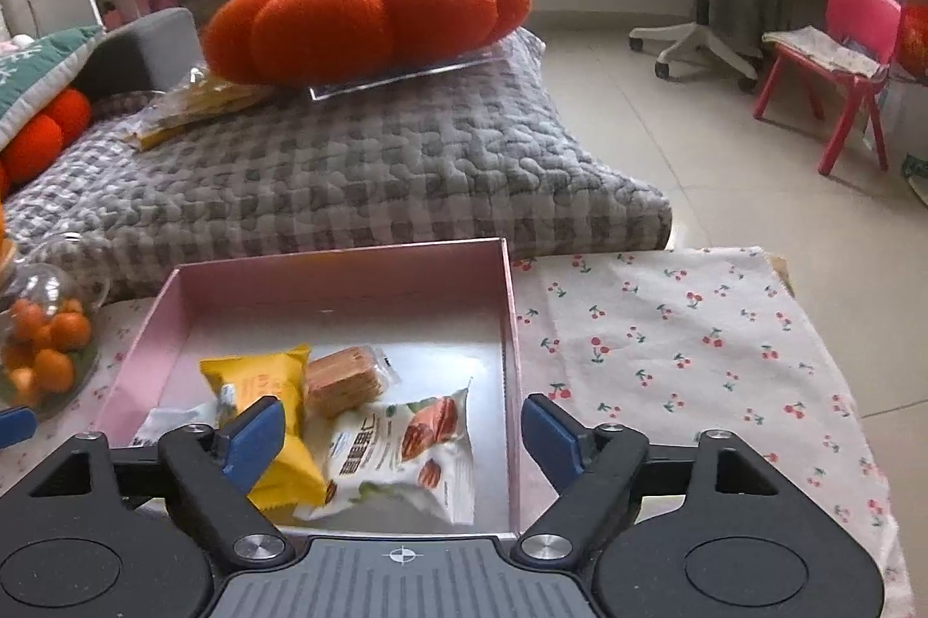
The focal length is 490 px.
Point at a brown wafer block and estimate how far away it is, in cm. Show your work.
Position in the image: (344, 378)
Endpoints: (304, 397), (390, 365)
Apparent size = sqrt((390 - 304)^2 + (397 - 365)^2) = 92 px
Real size ≈ 5.4 cm
Distance = focal length * real size / apparent size = 490 * 5.4 / 92 = 28.8 cm
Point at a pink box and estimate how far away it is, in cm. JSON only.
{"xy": [508, 305], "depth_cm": 27.5}
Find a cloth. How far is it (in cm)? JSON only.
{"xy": [699, 346], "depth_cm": 27.3}
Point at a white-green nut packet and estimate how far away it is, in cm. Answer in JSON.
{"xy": [403, 457], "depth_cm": 22.2}
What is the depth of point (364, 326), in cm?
33.6
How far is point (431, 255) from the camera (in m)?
0.324
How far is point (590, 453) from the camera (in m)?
0.098
